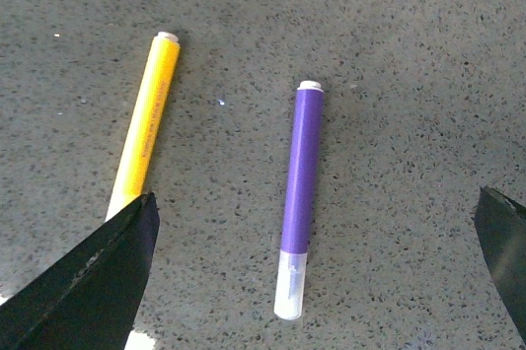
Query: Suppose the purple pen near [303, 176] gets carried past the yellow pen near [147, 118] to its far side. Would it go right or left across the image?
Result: left
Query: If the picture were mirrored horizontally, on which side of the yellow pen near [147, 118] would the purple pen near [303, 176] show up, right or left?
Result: left
